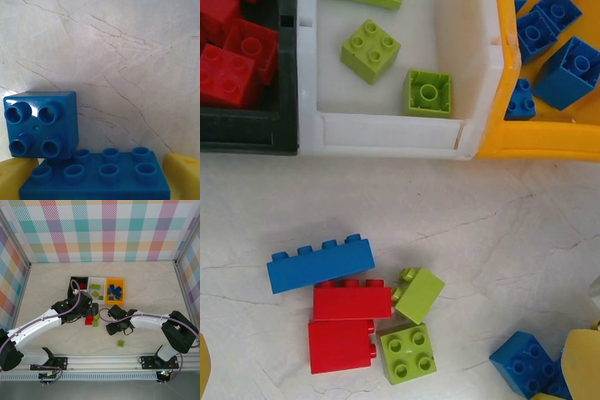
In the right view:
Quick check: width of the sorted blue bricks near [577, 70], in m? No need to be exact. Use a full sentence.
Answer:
The physical width of the sorted blue bricks near [577, 70] comes out to 0.04 m.
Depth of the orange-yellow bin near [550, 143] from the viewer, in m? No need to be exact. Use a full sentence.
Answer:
The distance from the camera to the orange-yellow bin near [550, 143] comes out to 0.25 m.
